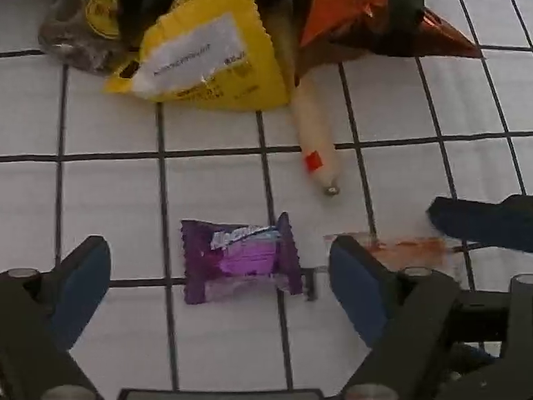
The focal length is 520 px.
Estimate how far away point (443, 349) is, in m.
0.073
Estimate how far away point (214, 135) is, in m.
0.196
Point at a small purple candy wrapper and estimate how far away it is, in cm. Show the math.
Location: (220, 253)
Edges: (185, 262), (297, 254)
Size in the image = sqrt((297 - 185)**2 + (262 - 254)**2) = 112 px
Physical size ~ 3.9 cm
Depth = focal length * physical size / size in the image = 520 * 3.9 / 112 = 18.1 cm
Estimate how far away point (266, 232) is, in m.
0.179
